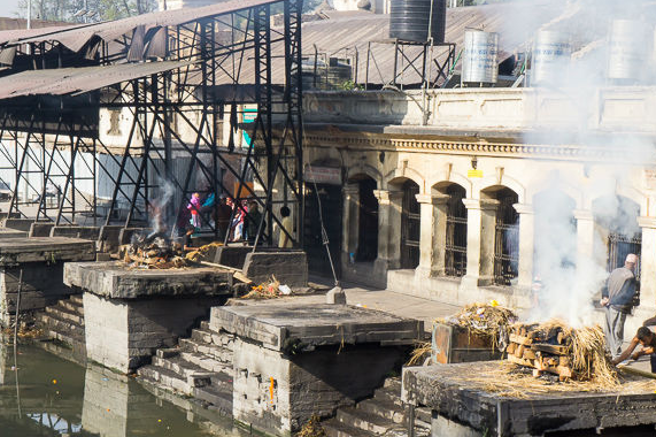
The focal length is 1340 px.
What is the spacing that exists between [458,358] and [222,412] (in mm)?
4342

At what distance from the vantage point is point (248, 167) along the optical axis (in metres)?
25.9

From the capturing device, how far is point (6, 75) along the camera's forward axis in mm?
28530

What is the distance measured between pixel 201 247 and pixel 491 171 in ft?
15.5

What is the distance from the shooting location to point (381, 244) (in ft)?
78.8

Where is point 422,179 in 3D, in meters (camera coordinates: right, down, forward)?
(1.60, -0.65, 22.96)

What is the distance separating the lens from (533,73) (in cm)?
2252

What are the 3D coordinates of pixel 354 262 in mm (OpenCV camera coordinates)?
(491, 827, 24993)

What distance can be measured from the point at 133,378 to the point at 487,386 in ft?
28.9

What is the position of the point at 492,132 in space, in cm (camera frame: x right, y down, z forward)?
(252, -131, 2081)

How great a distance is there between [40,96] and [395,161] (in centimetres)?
676

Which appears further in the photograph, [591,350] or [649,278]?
[649,278]

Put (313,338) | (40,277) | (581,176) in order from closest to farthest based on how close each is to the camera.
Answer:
(313,338) → (581,176) → (40,277)

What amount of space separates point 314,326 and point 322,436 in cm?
130

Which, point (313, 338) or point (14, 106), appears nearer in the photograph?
point (313, 338)

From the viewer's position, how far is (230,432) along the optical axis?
53.4 feet

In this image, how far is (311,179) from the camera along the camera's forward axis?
25879 millimetres

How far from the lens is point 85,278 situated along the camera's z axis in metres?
20.1

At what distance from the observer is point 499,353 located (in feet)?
45.8

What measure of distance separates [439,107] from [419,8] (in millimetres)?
6226

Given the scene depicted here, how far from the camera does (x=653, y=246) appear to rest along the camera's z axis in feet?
58.5

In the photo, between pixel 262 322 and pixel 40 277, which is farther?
pixel 40 277

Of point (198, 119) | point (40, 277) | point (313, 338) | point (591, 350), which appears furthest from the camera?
point (198, 119)
